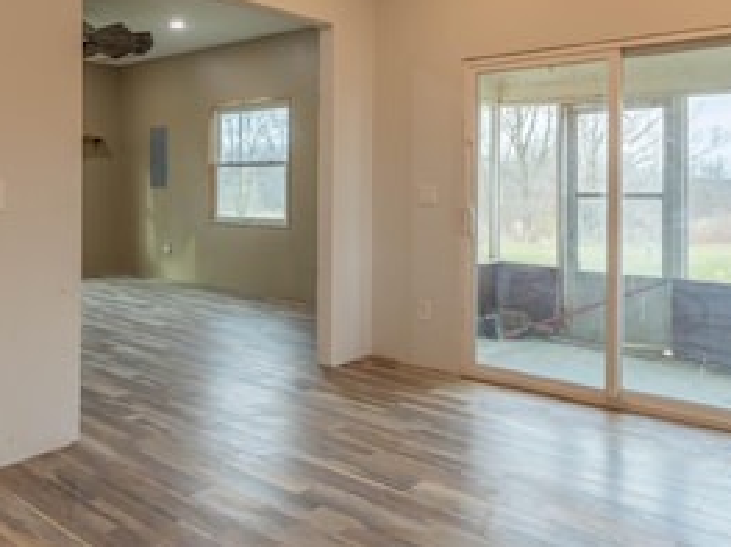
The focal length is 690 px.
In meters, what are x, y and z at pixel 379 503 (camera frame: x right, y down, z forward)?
(0.04, 0.83, 2.74)

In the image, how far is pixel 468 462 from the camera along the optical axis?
3137 mm

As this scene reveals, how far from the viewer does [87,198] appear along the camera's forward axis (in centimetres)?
866

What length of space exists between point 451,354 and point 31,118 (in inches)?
112

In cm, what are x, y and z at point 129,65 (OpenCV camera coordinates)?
(-305, -272, 840)

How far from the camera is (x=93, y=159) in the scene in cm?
861

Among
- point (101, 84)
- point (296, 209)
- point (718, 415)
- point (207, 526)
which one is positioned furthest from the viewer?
point (101, 84)

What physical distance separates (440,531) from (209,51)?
21.2 feet

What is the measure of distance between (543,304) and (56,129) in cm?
295

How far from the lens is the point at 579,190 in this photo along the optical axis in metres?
4.02

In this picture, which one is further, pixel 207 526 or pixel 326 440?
pixel 326 440

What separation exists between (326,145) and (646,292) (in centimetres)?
207

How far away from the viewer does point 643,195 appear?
12.4 feet

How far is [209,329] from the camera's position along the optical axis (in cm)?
571

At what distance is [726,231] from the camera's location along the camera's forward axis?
3.59 metres

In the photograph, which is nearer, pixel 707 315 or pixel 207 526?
pixel 207 526

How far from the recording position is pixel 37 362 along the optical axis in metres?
2.99

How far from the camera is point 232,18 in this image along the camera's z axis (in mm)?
6099

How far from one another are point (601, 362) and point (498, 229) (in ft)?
3.20

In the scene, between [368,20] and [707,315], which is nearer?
[707,315]

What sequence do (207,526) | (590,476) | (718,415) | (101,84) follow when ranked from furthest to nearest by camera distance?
(101,84) → (718,415) → (590,476) → (207,526)

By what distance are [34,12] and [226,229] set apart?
16.7 ft

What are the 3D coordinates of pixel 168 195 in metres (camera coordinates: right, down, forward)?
(-2.47, -1.02, 8.37)
